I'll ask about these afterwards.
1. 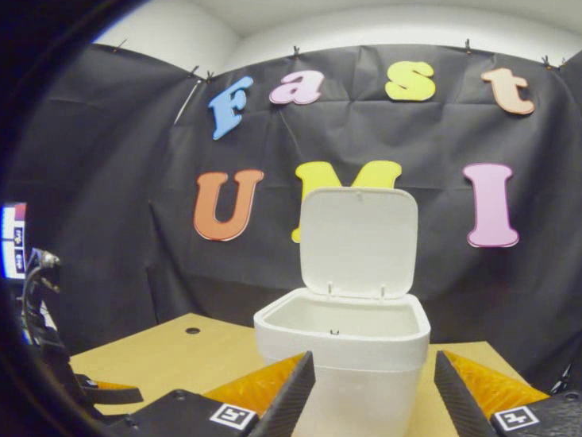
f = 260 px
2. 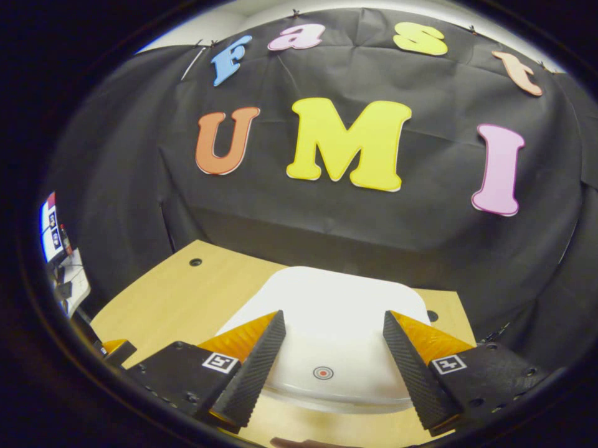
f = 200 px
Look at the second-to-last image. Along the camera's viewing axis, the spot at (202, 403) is 7.2 cm out.
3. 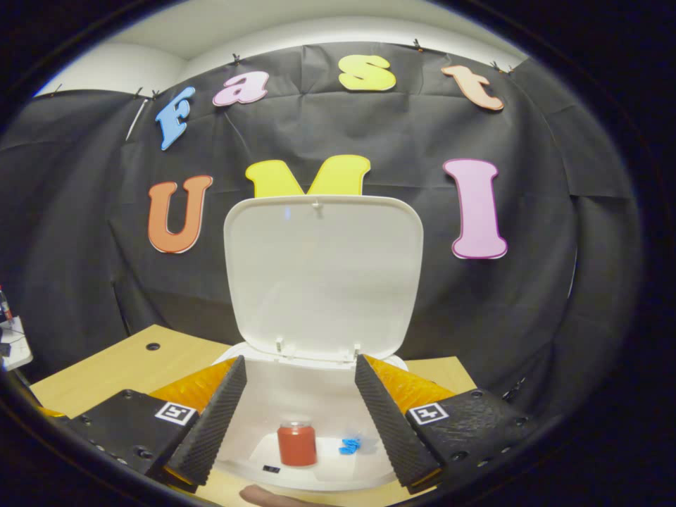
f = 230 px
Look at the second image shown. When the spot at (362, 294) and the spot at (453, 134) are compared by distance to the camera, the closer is the spot at (362, 294).
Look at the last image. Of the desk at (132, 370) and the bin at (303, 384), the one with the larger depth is the desk.
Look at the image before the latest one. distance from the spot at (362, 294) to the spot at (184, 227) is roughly 101.3 cm
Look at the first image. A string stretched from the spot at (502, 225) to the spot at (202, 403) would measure 81.1 cm.
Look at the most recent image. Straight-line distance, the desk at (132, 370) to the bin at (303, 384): 60.5 cm.
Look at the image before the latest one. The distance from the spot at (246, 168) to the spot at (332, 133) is 32.5 cm.
